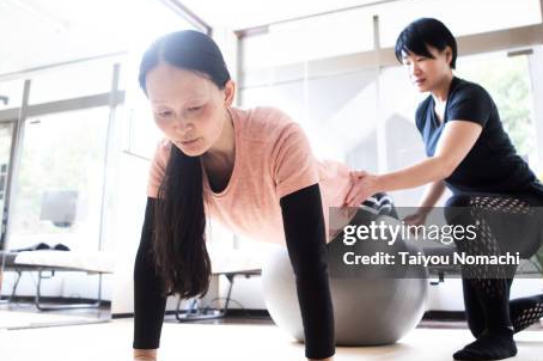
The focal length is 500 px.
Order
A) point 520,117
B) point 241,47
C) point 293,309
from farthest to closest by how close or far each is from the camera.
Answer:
point 241,47 > point 520,117 > point 293,309

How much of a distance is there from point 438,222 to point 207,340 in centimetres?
110

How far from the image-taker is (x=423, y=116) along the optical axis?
78.0 inches

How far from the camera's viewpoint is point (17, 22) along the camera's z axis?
2.62 metres

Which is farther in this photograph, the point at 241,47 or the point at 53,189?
the point at 241,47

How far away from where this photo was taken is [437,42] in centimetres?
169

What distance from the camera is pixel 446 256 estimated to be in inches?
116

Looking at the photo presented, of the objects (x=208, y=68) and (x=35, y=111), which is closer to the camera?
(x=208, y=68)

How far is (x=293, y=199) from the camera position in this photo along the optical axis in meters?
1.09

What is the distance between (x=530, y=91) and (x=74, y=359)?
157 inches

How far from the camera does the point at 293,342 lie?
207cm

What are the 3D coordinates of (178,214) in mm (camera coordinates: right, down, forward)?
(-221, 81, 1194)

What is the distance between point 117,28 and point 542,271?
3.41 m

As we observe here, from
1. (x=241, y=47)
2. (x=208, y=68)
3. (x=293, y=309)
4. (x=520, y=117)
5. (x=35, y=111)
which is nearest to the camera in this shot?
(x=208, y=68)

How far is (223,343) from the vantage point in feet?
6.70

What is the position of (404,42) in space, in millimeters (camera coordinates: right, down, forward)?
(463, -480, 1728)

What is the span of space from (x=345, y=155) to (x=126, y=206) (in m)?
1.98

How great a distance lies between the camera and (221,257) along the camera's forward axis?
3.79 m

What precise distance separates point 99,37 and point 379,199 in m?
2.45

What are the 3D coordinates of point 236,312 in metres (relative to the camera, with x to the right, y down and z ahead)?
(-0.31, 1.17, 4.48)

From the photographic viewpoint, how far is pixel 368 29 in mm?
4649

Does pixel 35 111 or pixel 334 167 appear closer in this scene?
pixel 334 167

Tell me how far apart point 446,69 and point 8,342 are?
6.59 ft
